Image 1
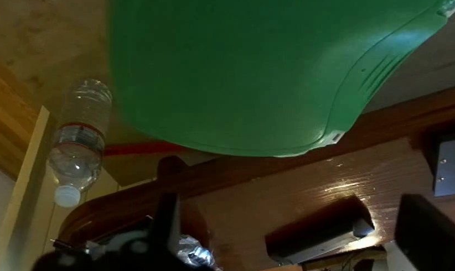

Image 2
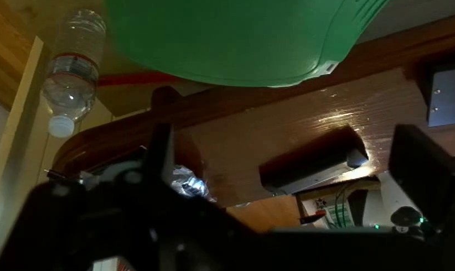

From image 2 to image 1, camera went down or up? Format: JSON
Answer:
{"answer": "up"}
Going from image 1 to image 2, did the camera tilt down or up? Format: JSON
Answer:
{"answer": "down"}
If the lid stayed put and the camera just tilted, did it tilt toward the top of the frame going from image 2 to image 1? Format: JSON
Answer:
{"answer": "yes"}
